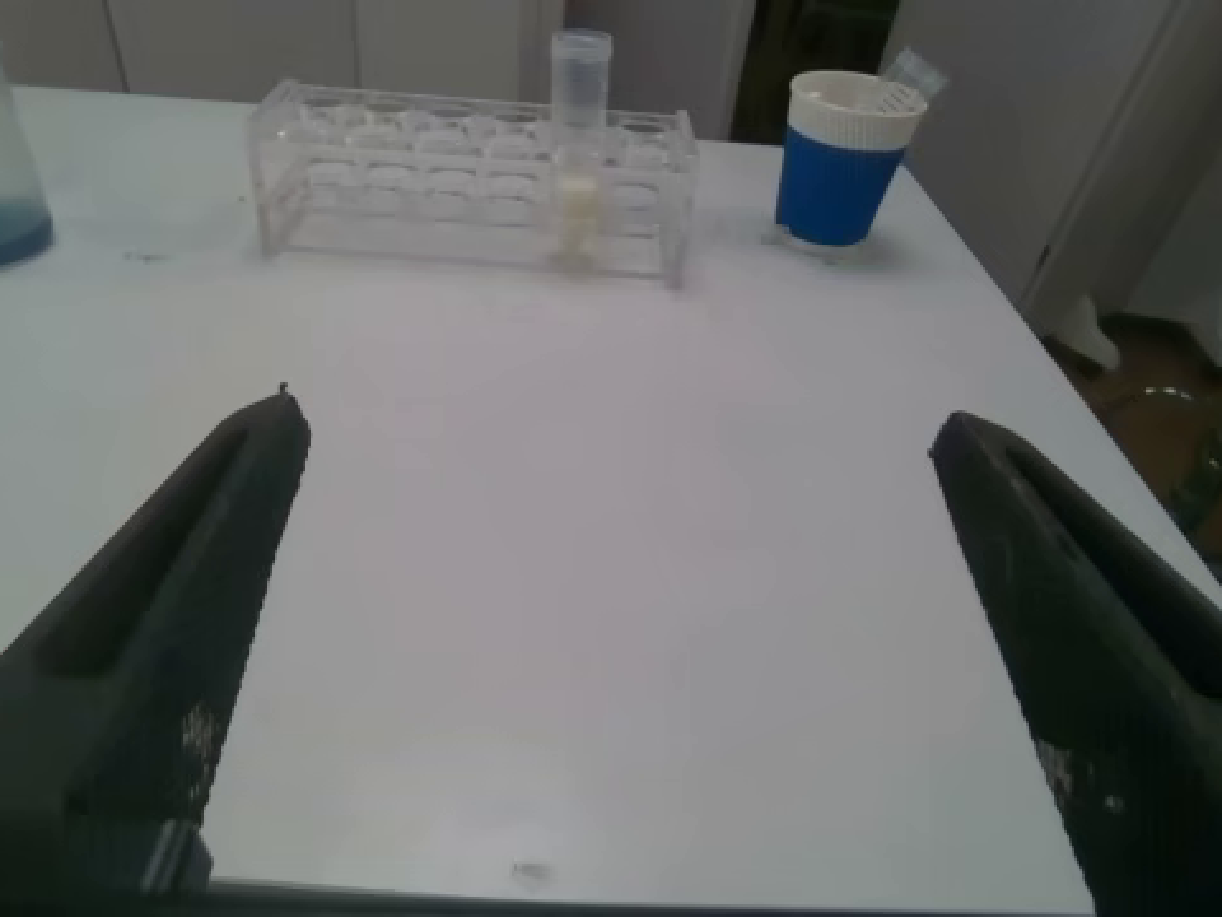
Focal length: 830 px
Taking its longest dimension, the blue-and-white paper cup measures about 4.0 inches.
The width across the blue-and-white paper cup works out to 2.4 inches.
